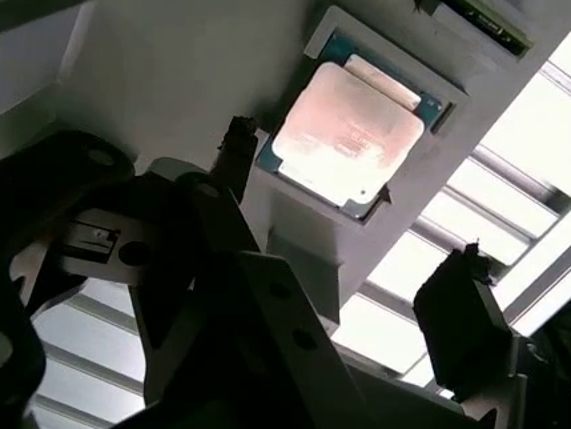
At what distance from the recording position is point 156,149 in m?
0.208

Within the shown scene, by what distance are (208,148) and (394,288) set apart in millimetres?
106

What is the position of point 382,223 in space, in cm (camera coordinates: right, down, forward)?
(4.0, 0.4, 21.7)

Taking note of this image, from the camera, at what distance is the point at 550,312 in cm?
24.2

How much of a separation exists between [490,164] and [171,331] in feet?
0.515

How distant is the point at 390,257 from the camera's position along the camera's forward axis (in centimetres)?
23.4

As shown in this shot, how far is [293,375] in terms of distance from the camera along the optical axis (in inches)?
2.80

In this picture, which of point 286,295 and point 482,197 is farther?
point 482,197

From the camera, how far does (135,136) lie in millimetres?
205

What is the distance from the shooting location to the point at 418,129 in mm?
182

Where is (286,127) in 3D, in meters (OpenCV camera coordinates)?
(0.001, -0.030, 0.185)

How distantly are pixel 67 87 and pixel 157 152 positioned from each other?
0.039 meters

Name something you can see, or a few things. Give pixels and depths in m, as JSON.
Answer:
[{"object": "cpu", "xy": [345, 131], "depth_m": 0.184}]

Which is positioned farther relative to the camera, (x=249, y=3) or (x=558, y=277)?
(x=558, y=277)

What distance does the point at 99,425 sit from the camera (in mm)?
300

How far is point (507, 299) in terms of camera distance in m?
0.241

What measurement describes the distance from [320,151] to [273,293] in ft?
0.348

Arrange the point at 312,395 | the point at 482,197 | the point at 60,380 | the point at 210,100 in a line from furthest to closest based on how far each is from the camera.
the point at 60,380 → the point at 482,197 → the point at 210,100 → the point at 312,395
